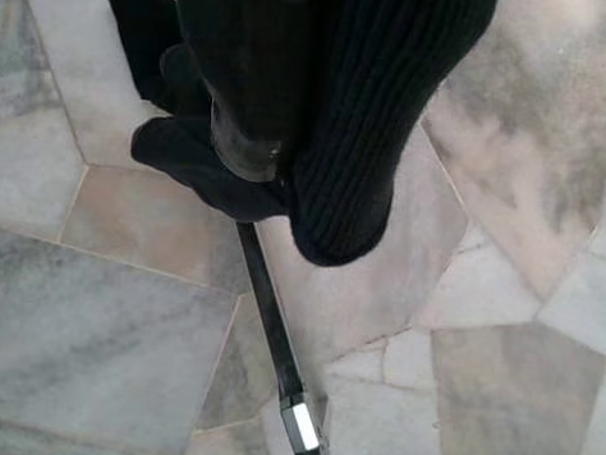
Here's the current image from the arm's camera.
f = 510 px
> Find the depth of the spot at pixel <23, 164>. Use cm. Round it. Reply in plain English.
From the viewpoint of this photo, the spot at pixel <23, 164> is 60cm away.
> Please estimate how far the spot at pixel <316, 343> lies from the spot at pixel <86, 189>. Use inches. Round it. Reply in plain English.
The spot at pixel <316, 343> and the spot at pixel <86, 189> are 14in apart.
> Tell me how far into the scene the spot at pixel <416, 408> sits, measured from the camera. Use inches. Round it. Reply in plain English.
The estimated depth of the spot at pixel <416, 408> from the camera is 30in.
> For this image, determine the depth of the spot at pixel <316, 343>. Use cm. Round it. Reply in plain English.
Relative to the camera, the spot at pixel <316, 343> sits at a depth of 71cm.
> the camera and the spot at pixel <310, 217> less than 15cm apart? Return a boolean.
True
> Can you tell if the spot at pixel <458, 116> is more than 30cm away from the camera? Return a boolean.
True
